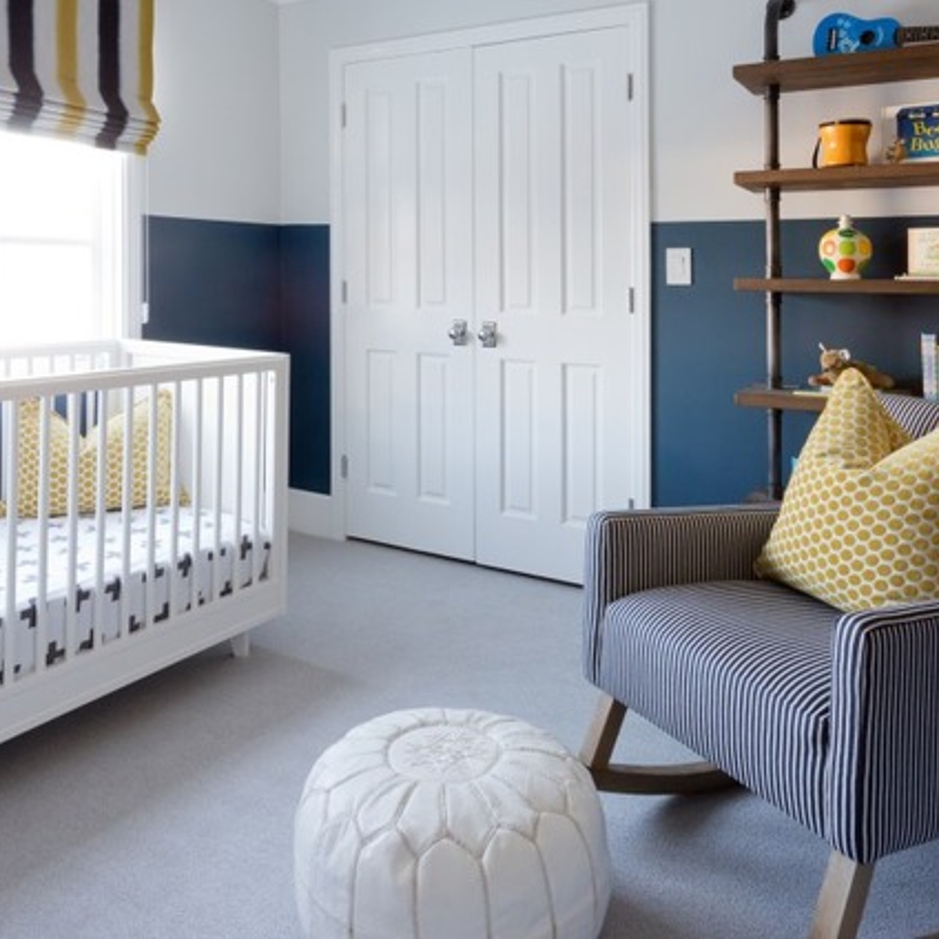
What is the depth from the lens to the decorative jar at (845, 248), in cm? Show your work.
Opposite edges: (845, 215), (845, 280)
Actual size across the view ≈ 18.0 cm
Apparent size = 280 − 215 = 65 px
Focal length ≈ 980 px
Depth = focal length × actual size / apparent size = 980 × 18.0 / 65 = 271.4 cm
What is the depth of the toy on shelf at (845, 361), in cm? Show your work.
Opposite edges: (818, 364), (894, 380)
Actual size across the view ≈ 22.0 cm
Apparent size = √((894 − 818)² + (380 − 364)²) = 78 px
Depth = focal length × actual size / apparent size = 980 × 22.0 / 78 = 276.4 cm
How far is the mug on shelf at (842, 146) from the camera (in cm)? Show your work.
Opposite edges: (816, 143), (869, 143)
Actual size across the view ≈ 14.6 cm
Apparent size = 869 − 816 = 53 px
Depth = focal length × actual size / apparent size = 980 × 14.6 / 53 = 270.0 cm
